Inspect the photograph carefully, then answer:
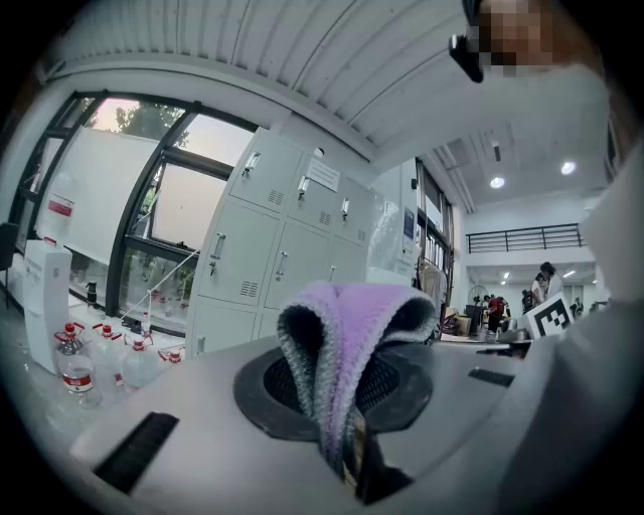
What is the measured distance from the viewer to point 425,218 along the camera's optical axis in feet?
10.039

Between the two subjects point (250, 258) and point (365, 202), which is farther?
point (365, 202)

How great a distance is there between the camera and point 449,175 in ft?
12.043

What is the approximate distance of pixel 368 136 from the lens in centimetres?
157.0

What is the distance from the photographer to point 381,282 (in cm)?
99.9

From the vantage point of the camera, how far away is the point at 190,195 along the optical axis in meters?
1.036

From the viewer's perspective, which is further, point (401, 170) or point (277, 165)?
point (401, 170)

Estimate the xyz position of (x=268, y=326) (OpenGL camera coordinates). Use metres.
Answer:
(-0.268, -0.332, -0.647)

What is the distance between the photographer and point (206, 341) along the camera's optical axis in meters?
0.497

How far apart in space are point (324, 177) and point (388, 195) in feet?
4.781

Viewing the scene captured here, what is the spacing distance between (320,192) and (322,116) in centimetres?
121.4

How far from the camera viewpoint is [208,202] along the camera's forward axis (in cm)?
111.9

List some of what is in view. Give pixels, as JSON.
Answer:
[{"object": "cloth", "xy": [346, 331]}]

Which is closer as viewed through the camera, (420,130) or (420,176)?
(420,130)

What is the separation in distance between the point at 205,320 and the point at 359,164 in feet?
6.617

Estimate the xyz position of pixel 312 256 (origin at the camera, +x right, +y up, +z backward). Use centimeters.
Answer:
(-6.8, -0.7, -78.6)

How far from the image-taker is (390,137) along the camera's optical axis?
1.485 metres

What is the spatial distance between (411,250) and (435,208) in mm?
2975
